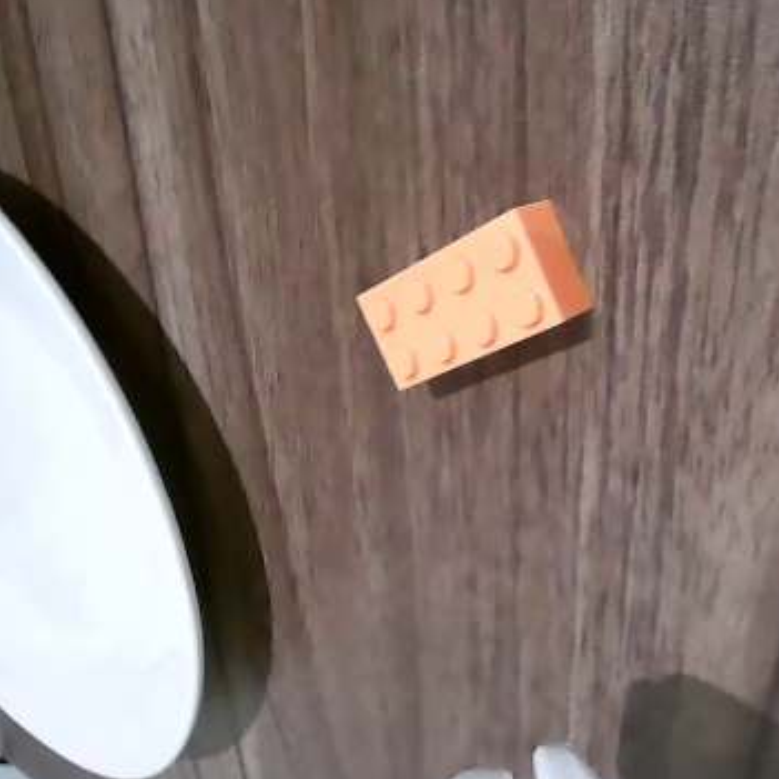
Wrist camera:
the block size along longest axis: 33 millimeters
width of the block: 16 millimeters
